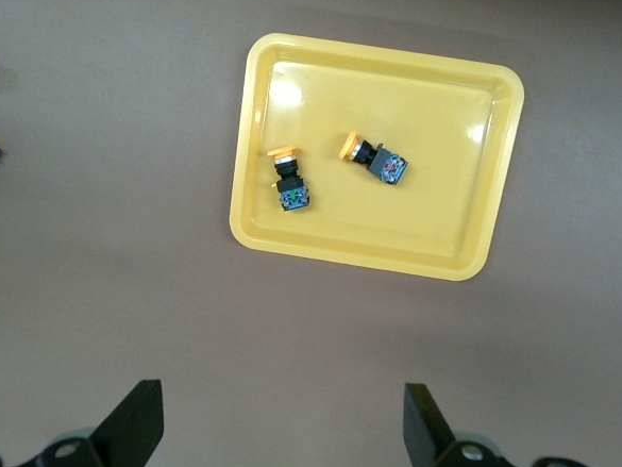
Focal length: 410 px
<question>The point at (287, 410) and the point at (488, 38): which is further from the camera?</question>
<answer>The point at (287, 410).</answer>
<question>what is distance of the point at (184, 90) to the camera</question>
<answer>53.8 cm.</answer>
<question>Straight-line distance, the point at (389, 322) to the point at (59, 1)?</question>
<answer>60.2 cm.</answer>
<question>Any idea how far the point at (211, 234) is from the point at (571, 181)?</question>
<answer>47.8 cm.</answer>
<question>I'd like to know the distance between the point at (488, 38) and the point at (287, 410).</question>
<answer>56.6 cm.</answer>
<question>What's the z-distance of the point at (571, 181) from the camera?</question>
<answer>52.1 cm.</answer>
